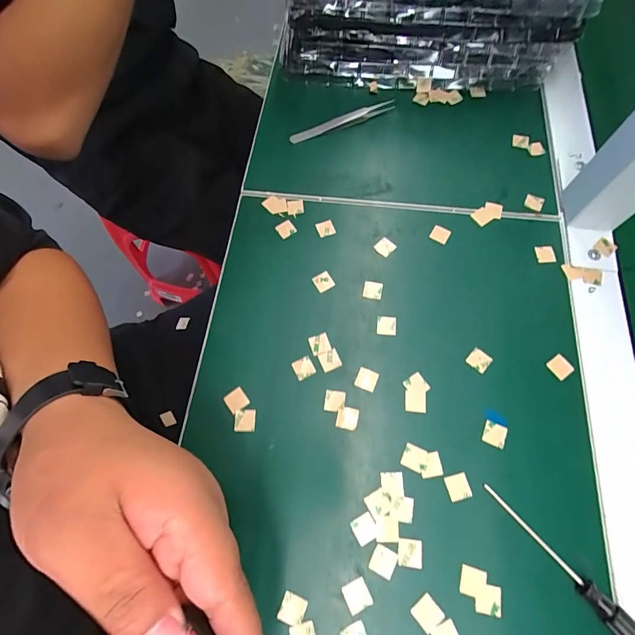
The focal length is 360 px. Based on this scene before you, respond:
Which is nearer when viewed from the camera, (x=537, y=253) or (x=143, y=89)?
(x=537, y=253)

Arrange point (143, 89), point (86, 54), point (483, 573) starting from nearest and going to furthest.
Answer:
point (483, 573) < point (86, 54) < point (143, 89)

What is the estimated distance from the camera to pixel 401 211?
0.340 meters

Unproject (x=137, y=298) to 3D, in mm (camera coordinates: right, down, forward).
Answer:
(-562, -58, 1130)

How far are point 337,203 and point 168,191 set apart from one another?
37.9cm

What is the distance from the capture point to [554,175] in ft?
1.148

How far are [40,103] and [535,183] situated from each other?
0.474 m

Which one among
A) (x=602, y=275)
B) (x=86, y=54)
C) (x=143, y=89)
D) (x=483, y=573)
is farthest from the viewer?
(x=143, y=89)

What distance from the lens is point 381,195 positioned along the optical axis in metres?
0.349

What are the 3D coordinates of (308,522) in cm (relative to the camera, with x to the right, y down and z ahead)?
(-0.6, 14.2, 25.0)

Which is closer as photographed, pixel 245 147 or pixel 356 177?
pixel 356 177

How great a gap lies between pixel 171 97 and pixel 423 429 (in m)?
0.632

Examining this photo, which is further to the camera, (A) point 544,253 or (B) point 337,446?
(A) point 544,253

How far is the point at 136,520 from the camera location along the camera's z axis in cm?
14.8

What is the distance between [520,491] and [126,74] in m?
0.699

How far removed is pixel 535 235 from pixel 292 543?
0.323m

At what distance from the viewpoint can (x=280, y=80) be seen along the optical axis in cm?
40.8

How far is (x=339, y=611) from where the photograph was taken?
23.0 centimetres

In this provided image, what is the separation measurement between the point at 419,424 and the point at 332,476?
74mm

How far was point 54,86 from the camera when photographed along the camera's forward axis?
0.342 metres

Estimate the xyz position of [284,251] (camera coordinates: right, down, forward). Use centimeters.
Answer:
(-3.1, -6.1, 33.3)

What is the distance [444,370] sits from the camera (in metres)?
0.285

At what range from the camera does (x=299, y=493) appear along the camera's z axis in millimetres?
256
